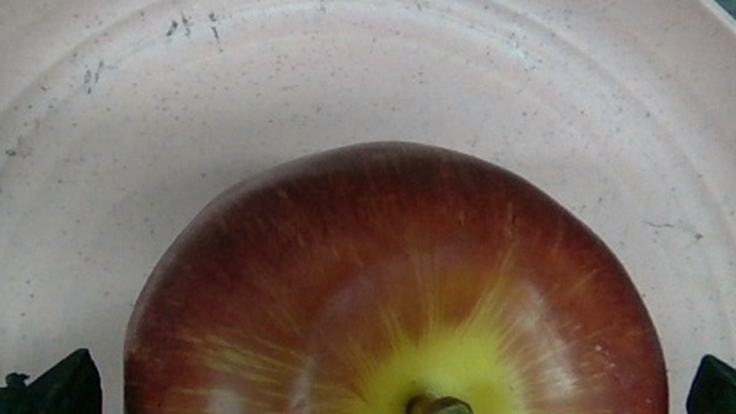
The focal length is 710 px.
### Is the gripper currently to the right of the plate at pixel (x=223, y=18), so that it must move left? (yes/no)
yes

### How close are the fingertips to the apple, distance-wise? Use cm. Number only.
2.2

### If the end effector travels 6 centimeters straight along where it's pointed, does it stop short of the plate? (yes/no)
yes

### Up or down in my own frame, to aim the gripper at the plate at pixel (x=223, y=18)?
up

